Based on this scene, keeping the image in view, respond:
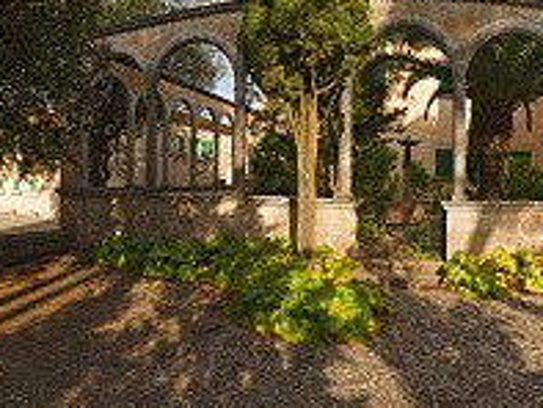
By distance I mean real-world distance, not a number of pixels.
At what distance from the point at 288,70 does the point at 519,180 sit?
6.92 metres

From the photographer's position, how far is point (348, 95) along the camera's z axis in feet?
39.2

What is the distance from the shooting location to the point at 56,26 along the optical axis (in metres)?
10.4

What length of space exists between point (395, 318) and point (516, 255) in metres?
2.89

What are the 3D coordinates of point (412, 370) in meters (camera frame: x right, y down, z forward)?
(1.13, 1.49, 7.79)

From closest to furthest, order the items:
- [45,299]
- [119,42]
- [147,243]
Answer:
[45,299], [147,243], [119,42]

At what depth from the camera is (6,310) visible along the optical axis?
928 centimetres

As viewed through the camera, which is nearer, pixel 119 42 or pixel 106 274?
pixel 106 274

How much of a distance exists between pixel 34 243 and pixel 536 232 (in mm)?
7480

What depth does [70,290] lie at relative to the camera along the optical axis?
1034 centimetres

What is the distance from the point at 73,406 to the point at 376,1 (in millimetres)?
9068

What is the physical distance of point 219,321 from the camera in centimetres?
898

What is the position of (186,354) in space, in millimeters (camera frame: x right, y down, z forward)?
(-923, 1423, 7912)

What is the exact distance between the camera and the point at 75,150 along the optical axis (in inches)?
514

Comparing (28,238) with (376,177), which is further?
(376,177)

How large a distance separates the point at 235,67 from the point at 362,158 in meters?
4.73

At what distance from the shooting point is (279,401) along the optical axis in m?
6.91

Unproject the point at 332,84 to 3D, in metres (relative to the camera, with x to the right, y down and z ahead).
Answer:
(0.66, -1.65, 11.59)

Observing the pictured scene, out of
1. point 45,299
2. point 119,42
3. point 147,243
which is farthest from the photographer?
point 119,42

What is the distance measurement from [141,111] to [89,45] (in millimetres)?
6937

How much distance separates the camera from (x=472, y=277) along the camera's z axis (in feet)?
35.6

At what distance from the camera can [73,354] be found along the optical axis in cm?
779
